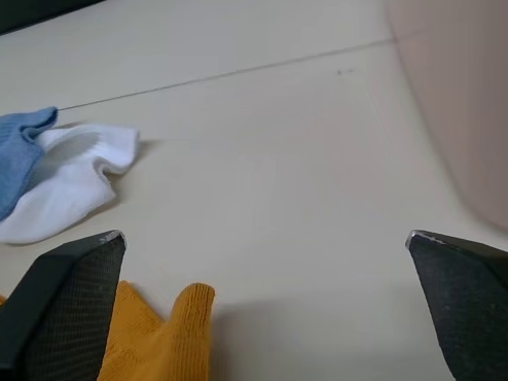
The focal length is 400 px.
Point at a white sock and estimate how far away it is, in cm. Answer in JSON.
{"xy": [69, 185], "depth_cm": 22.3}
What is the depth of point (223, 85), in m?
0.259
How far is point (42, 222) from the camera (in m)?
0.216
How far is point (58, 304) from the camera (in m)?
0.065
